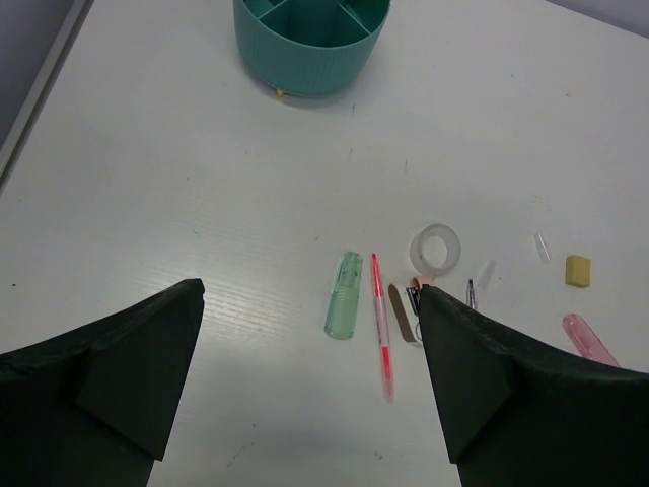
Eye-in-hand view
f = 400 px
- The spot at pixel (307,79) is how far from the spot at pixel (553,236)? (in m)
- 0.328 m
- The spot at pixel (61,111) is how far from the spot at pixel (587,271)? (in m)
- 0.579 m
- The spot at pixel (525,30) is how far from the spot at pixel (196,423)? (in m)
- 0.613 m
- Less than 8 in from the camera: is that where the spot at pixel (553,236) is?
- No
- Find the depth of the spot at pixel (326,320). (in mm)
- 381 mm
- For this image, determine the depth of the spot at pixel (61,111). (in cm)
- 38.4 cm
